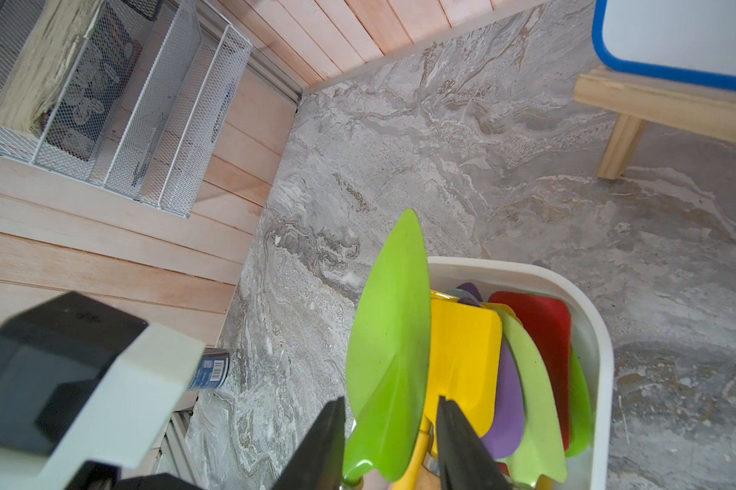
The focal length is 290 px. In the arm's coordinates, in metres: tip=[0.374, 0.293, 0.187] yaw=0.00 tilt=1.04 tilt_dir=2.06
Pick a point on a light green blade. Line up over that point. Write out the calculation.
Light green blade: at (538, 456)
Going straight down, the gripper lands at: (510, 400)
Offset right in the picture ≈ 0.009 m
Offset up in the picture ≈ -0.028 m
Picture right, in the arm's axes = (cos(yaw), sin(yaw)) = (cos(0.00), sin(0.00)) = (1.000, 0.000)
Picture up, in the arm's axes = (-sin(yaw), cos(yaw)) = (0.000, 1.000)
Move = offset right × picture right + offset up × picture up = 0.009 × (1.000, 0.000) + (-0.028) × (0.000, 1.000) = (0.009, -0.028) m
New position = tip + move = (0.374, 0.293) + (0.009, -0.028) = (0.383, 0.265) m
Length of the move = √(0.009² + (-0.028)²) = 0.029 m
Lined up to begin with (within 0.02 m)? 0.029 ≥ 0.02, so no
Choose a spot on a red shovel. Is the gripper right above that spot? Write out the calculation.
Red shovel: at (544, 315)
Going straight down, the gripper lands at: (510, 400)
Offset right in the picture ≈ 0.024 m
Offset up in the picture ≈ 0.051 m
Picture right, in the arm's axes = (cos(yaw), sin(yaw)) = (cos(0.00), sin(0.00)) = (1.000, 0.000)
Picture up, in the arm's axes = (-sin(yaw), cos(yaw)) = (0.000, 1.000)
Move = offset right × picture right + offset up × picture up = 0.024 × (1.000, 0.000) + 0.051 × (0.000, 1.000) = (0.024, 0.051) m
New position = tip + move = (0.374, 0.293) + (0.024, 0.051) = (0.398, 0.344) m
Length of the move = √(0.024² + 0.051²) = 0.056 m
Lined up (within 0.02 m)? 0.056 ≥ 0.02, so no
